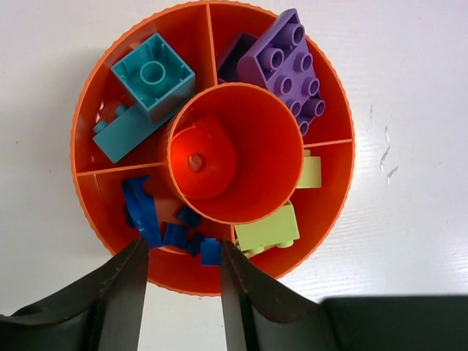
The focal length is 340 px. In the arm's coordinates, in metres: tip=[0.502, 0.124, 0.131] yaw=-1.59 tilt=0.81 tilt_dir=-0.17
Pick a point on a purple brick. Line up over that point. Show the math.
Purple brick: at (278, 63)
Where the gripper would land: (167, 223)
Gap right in the picture ≈ 0.047 m
Gap up in the picture ≈ 0.084 m
Picture right, in the arm's axes = (cos(yaw), sin(yaw)) = (cos(-1.59), sin(-1.59)) = (-0.019, -1.000)
Picture up, in the arm's axes = (-sin(yaw), cos(yaw)) = (1.000, -0.019)
Move = gap right × picture right + gap up × picture up = 0.047 × (-0.019, -1.000) + 0.084 × (1.000, -0.019) = (0.083, -0.049) m
Goal = tip + move = (0.502, 0.124) + (0.083, -0.049) = (0.585, 0.075) m
Length of the move = √(0.083² + (-0.049)²) = 0.096 m
Lined up before moving (within 0.02 m)? 0.096 ≥ 0.02, so no
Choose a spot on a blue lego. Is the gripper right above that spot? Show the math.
Blue lego: at (156, 76)
Where the gripper would land: (167, 223)
Gap right in the picture ≈ -0.008 m
Gap up in the picture ≈ 0.085 m
Picture right, in the arm's axes = (cos(yaw), sin(yaw)) = (cos(-1.59), sin(-1.59)) = (-0.019, -1.000)
Picture up, in the arm's axes = (-sin(yaw), cos(yaw)) = (1.000, -0.019)
Move = gap right × picture right + gap up × picture up = -0.008 × (-0.019, -1.000) + 0.085 × (1.000, -0.019) = (0.085, 0.006) m
Goal = tip + move = (0.502, 0.124) + (0.085, 0.006) = (0.587, 0.130) m
Length of the move = √(0.085² + 0.006²) = 0.085 m
Lined up (within 0.02 m)? 0.085 ≥ 0.02, so no
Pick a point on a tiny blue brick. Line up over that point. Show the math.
Tiny blue brick: at (209, 245)
Where the gripper would land: (167, 223)
Gap right in the picture ≈ 0.012 m
Gap up in the picture ≈ 0.001 m
Picture right, in the arm's axes = (cos(yaw), sin(yaw)) = (cos(-1.59), sin(-1.59)) = (-0.019, -1.000)
Picture up, in the arm's axes = (-sin(yaw), cos(yaw)) = (1.000, -0.019)
Move = gap right × picture right + gap up × picture up = 0.012 × (-0.019, -1.000) + 0.001 × (1.000, -0.019) = (0.001, -0.012) m
Goal = tip + move = (0.502, 0.124) + (0.001, -0.012) = (0.503, 0.112) m
Length of the move = √(0.001² + (-0.012)²) = 0.012 m
Lined up before moving (within 0.02 m)? 0.012 < 0.02, so yes
